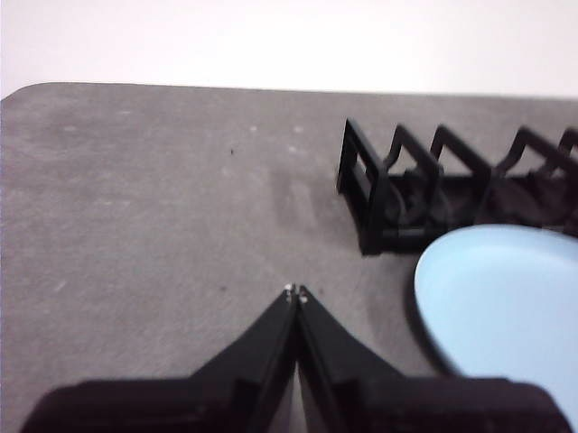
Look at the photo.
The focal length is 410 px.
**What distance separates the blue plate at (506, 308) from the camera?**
Estimated at 31.7 centimetres.

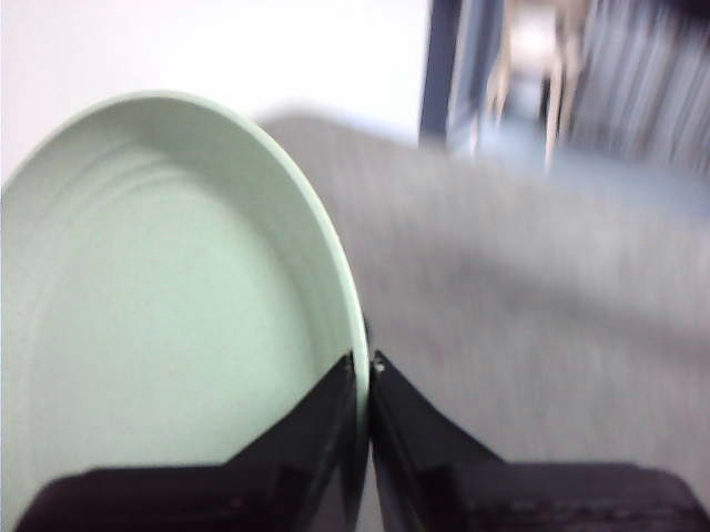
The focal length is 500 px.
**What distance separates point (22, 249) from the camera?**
Estimated at 18.5 centimetres.

